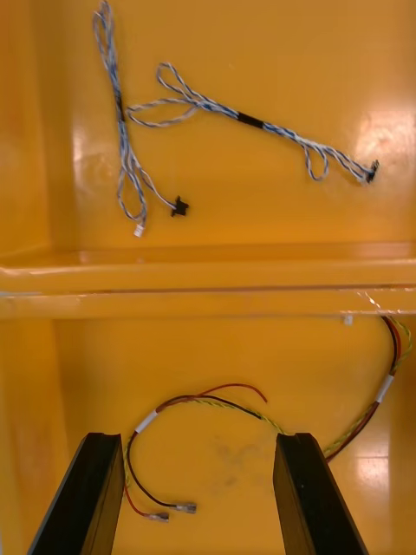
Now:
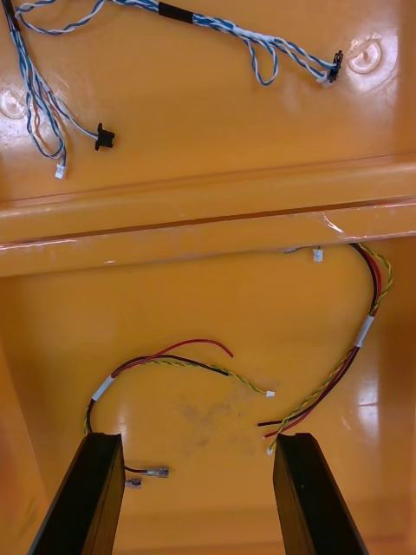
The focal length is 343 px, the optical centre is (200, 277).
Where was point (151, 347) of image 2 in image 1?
[195, 387]
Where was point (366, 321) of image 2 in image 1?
[386, 379]
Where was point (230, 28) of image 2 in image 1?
[292, 135]
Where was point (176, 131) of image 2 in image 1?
[239, 208]
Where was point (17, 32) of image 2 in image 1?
[122, 122]
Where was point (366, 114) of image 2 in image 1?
[394, 209]
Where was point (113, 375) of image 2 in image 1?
[158, 410]
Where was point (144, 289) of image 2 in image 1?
[196, 335]
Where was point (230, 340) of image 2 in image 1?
[265, 387]
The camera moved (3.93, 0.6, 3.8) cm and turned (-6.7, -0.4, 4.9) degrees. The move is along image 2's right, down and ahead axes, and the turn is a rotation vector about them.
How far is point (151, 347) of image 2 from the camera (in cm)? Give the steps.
In image 1: (195, 387)
Lens distortion: small
Corrected for the turn = (195, 387) rotated by (6.7, 0.4, -4.9) degrees = (205, 344)
Parallax in x = 205 - 151 = 54 px
Pixels from centre = 205 - 200 = 5 px
Depth = (focal length · move right - pixels from centre · move ahead) / parallax = (343 · 3.93 - 5 · 3.8) / 54 = (1347.99 - 19) / 54 = 1328.99 / 54 = 24.6 cm
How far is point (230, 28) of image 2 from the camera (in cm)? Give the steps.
In image 1: (292, 135)
Lens distortion: too large to triangulate
Estimated depth ≈ 18.4 cm
